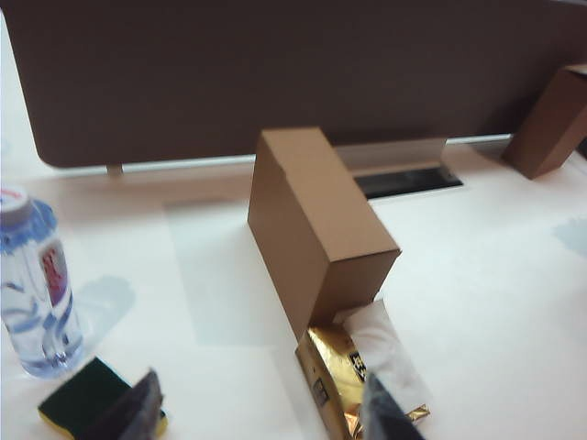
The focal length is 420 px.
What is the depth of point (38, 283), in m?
0.354
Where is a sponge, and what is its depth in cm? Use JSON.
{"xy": [87, 398], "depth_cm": 41.9}
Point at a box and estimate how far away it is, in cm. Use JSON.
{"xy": [317, 228], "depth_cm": 45.4}
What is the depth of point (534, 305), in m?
0.698
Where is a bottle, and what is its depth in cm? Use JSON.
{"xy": [35, 284], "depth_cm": 35.2}
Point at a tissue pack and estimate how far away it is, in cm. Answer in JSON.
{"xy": [344, 375], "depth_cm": 46.2}
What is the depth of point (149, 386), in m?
0.089
